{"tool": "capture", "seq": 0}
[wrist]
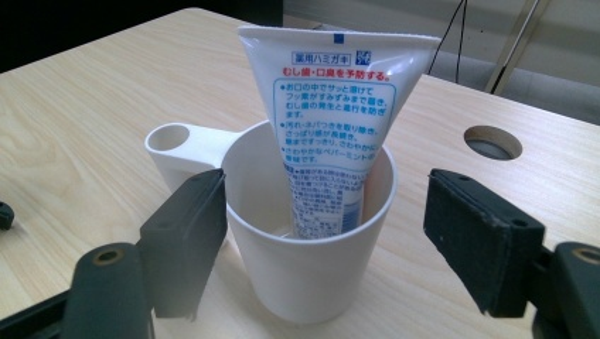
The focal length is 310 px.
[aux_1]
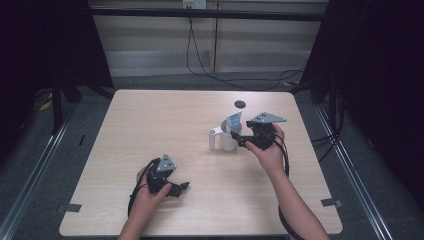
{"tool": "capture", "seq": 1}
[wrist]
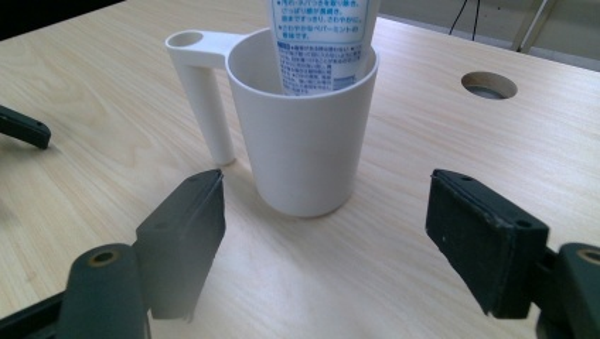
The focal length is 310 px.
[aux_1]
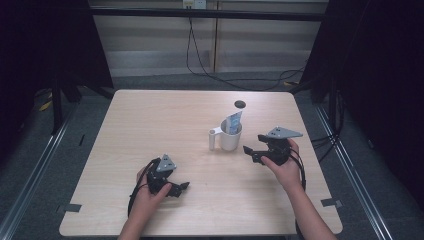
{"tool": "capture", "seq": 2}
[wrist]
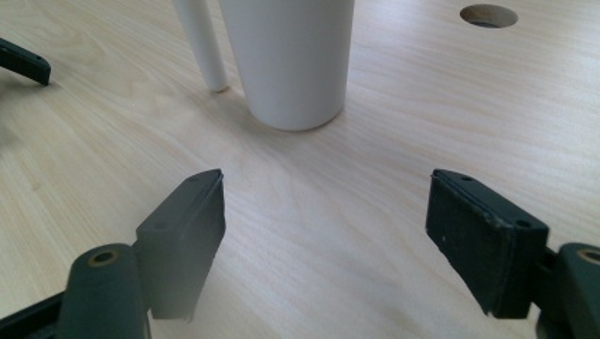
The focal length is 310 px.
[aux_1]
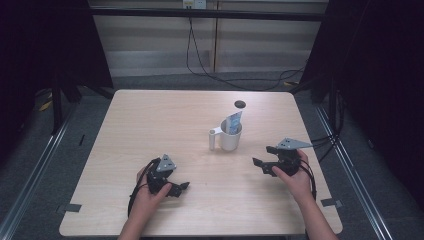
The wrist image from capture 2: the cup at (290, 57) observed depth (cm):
16.1
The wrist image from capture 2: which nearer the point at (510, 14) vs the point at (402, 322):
point at (402, 322)
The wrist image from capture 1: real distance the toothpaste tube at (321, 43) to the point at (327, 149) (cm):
5.0
